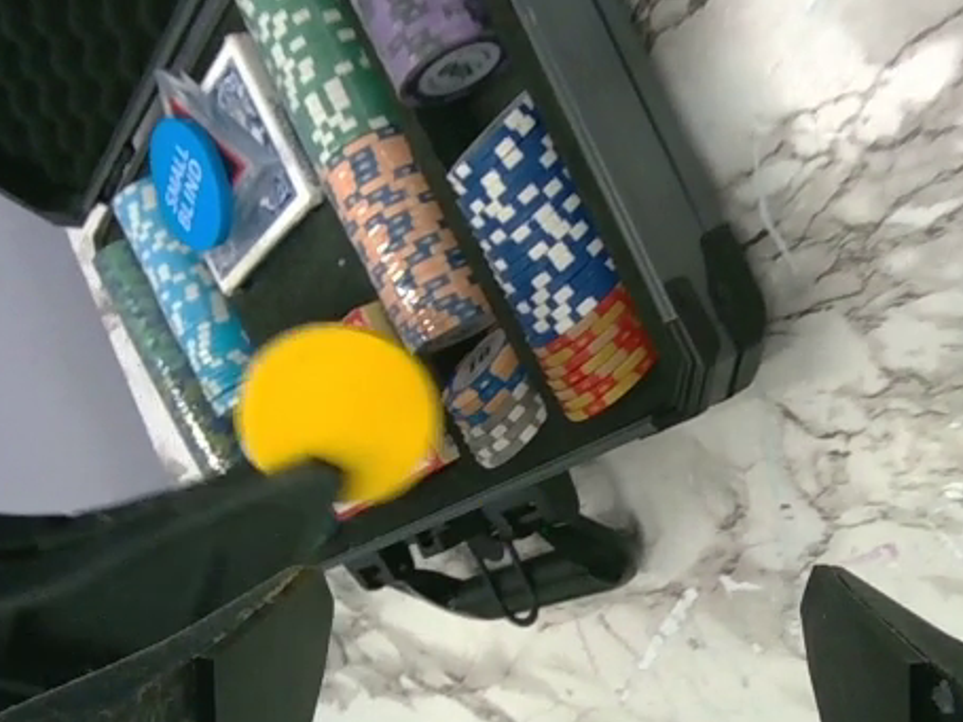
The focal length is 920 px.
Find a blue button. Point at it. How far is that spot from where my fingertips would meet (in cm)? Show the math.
Where the fingertips would meet: pixel (569, 588), depth ≈ 14.9 cm
Blue button: pixel (189, 168), depth ≈ 34.4 cm
Ahead = object depth - fingertip depth = 34.4 - 14.9 = 19.5 cm
Right of the fingertips ≈ -15.0 cm
Down from the fingertips ≈ -13.3 cm
Total distance = sqrt(ahead^2 + right^2 + down^2) = sqrt(19.5^2 + (-15.0)^2 + (-13.3)^2) = 28.0 cm
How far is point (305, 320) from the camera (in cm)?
37.1
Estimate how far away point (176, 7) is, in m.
0.346
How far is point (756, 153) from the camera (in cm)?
27.7
